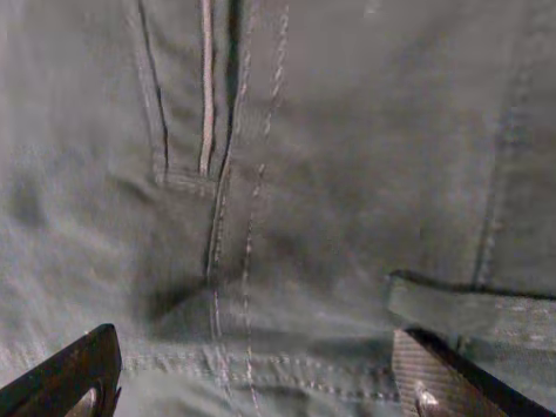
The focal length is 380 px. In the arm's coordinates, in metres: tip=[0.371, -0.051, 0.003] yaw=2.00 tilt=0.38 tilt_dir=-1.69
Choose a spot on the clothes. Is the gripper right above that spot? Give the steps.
Clothes: at (304, 170)
Spot straight below the gripper: (280, 319)
Offset right in the picture: about 0.005 m
Offset up in the picture: about 0.042 m
Picture right, in the arm's axes = (cos(yaw), sin(yaw)) = (cos(2.00), sin(2.00)) = (-0.416, 0.909)
Picture up, in the arm's axes = (-sin(yaw), cos(yaw)) = (-0.909, -0.416)
Move = offset right * picture right + offset up * picture up = 0.005 * (-0.416, 0.909) + 0.042 * (-0.909, -0.416) = (-0.040, -0.013) m
Target = tip + move = (0.371, -0.051) + (-0.040, -0.013) = (0.331, -0.064) m
Length of the move = sqrt((-0.040)^2 + (-0.013)^2) = 0.042 m
Lined up (within 0.02 m)? 0.042 >= 0.02, so no
